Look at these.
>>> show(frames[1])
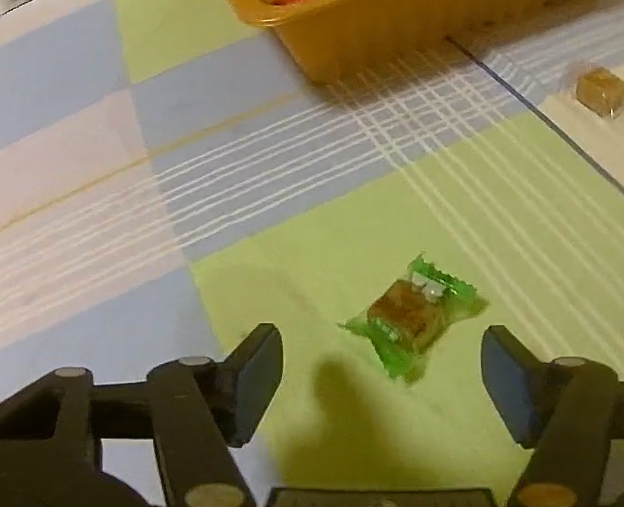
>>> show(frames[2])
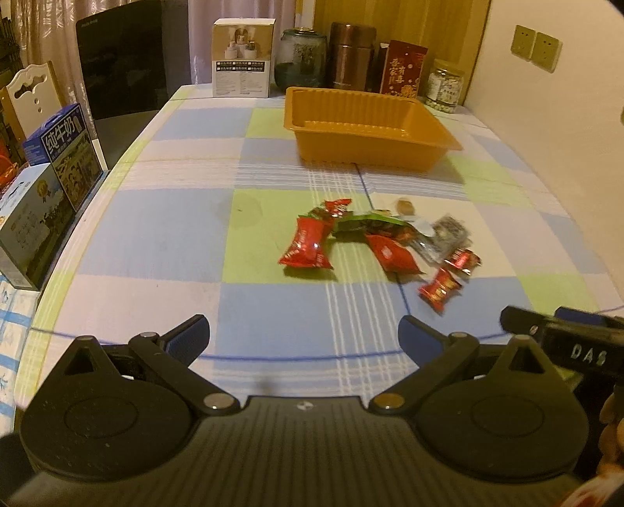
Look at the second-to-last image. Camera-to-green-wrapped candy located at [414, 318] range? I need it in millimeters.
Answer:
About 188 millimeters
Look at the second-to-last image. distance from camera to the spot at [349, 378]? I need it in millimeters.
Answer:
About 195 millimeters
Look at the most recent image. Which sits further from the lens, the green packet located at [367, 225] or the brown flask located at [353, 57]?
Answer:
The brown flask
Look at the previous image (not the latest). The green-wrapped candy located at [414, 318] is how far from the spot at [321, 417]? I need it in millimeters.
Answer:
About 46 millimeters
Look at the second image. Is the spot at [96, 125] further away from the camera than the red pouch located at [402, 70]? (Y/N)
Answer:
Y
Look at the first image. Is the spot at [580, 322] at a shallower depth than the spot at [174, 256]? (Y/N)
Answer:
Y
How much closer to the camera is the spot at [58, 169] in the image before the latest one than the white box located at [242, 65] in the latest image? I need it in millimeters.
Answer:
254 millimeters
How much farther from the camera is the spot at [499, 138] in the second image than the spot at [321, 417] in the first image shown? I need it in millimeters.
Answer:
430 millimeters
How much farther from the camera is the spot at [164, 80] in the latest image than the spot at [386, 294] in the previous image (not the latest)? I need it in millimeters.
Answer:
502 millimeters
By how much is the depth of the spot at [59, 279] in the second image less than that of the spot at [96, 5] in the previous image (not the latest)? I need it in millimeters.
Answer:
164 millimeters
